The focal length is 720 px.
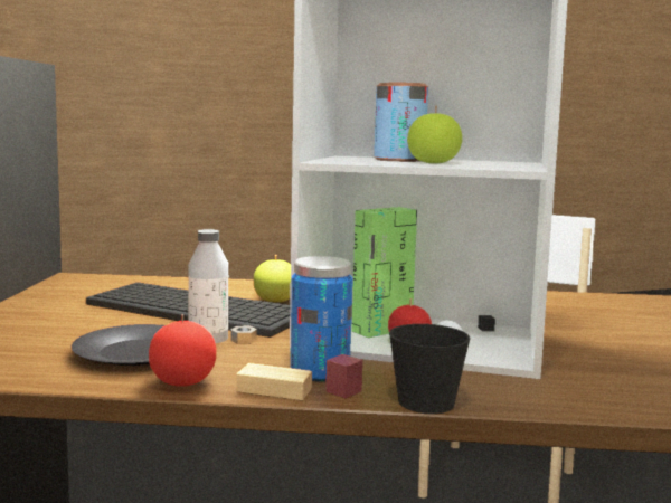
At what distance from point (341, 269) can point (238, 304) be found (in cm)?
34.4

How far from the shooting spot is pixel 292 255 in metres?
0.97

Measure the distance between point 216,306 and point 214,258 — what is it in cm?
6.8

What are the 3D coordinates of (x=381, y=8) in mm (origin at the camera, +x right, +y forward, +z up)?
(70, 1078, 366)

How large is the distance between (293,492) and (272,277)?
1.26 metres

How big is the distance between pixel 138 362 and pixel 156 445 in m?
1.75

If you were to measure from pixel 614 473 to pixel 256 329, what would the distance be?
1.88 meters

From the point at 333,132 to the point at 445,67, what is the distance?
0.634 feet

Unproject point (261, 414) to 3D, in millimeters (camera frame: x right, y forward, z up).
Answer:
(-83, 807, -181)

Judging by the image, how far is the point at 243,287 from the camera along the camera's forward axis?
134.7 centimetres

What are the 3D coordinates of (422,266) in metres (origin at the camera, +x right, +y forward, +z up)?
(0.134, 1.133, -0.023)

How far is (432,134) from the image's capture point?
950 mm

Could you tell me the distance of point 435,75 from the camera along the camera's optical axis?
1077 millimetres

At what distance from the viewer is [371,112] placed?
110.9 centimetres

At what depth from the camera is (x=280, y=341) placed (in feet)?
3.40

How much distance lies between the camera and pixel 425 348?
0.78 metres

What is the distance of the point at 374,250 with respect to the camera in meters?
1.01

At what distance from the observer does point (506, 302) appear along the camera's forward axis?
1112 mm
